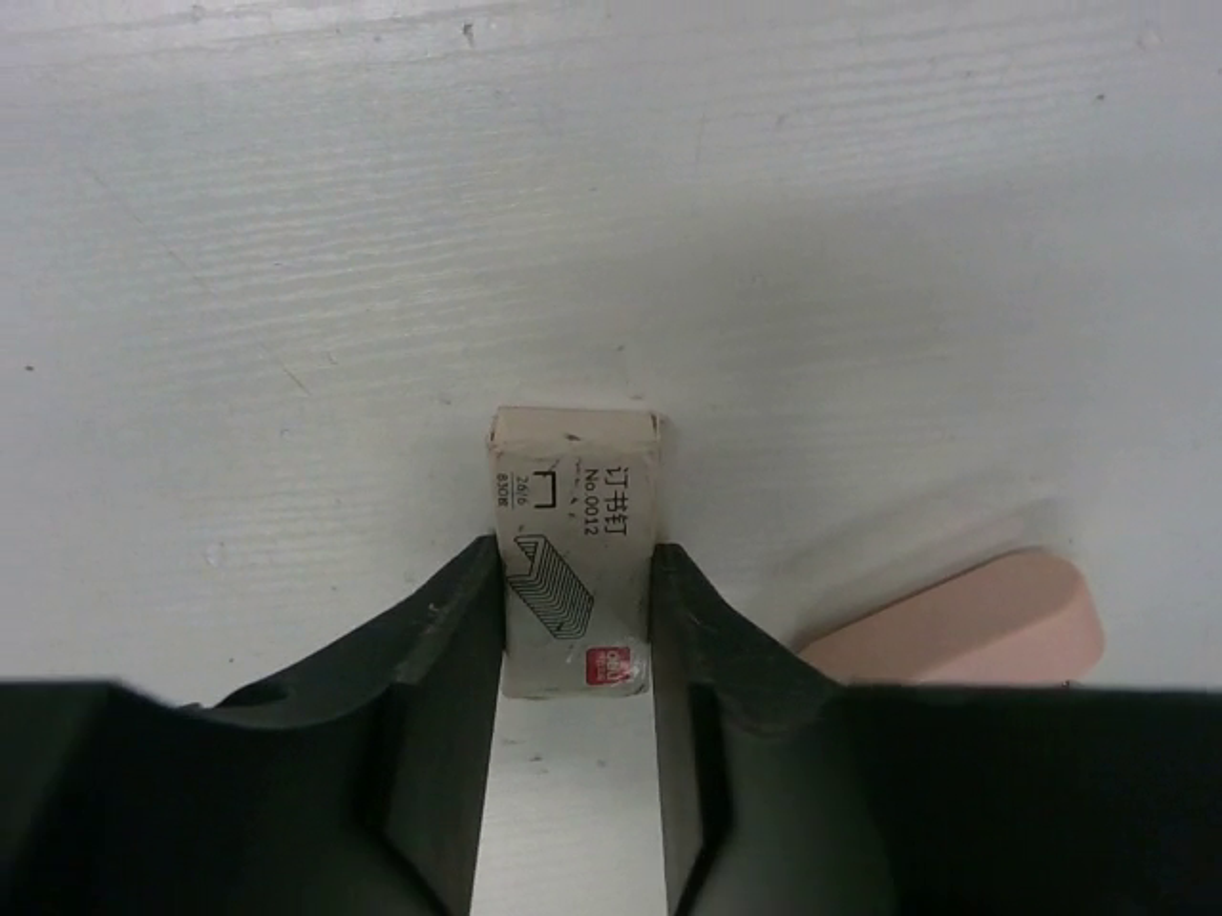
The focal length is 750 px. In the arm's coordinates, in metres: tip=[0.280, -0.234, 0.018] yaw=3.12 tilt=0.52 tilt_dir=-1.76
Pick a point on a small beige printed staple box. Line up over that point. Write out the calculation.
Small beige printed staple box: pixel (571, 478)
Going straight down, the gripper lands at: (576, 554)
Error right in the picture: about -0.001 m
Error up in the picture: about 0.022 m
Picture right, in the arm's axes = (cos(yaw), sin(yaw)) = (cos(3.12), sin(3.12)) = (-1.000, 0.022)
Picture up, in the arm's axes = (-sin(yaw), cos(yaw)) = (-0.022, -1.000)
Move = error right * picture right + error up * picture up = -0.001 * (-1.000, 0.022) + 0.022 * (-0.022, -1.000) = (0.001, -0.022) m
New position = tip + move = (0.280, -0.234) + (0.001, -0.022) = (0.281, -0.256) m
Length of the move = sqrt(0.001^2 + (-0.022)^2) = 0.022 m
Already lined up (within 0.02 m)? 0.022 >= 0.02, so no
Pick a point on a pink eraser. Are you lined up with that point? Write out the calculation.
Pink eraser: pixel (965, 630)
Going straight down, the gripper lands at: (576, 554)
Error right in the picture: about 0.072 m
Error up in the picture: about -0.009 m
Picture right, in the arm's axes = (cos(yaw), sin(yaw)) = (cos(3.12), sin(3.12)) = (-1.000, 0.022)
Picture up, in the arm's axes = (-sin(yaw), cos(yaw)) = (-0.022, -1.000)
Move = error right * picture right + error up * picture up = 0.072 * (-1.000, 0.022) + (-0.009) * (-0.022, -1.000) = (-0.072, 0.011) m
New position = tip + move = (0.280, -0.234) + (-0.072, 0.011) = (0.208, -0.223) m
Length of the move = sqrt((-0.072)^2 + 0.011^2) = 0.073 m
Lined up (within 0.02 m)? 0.073 >= 0.02, so no
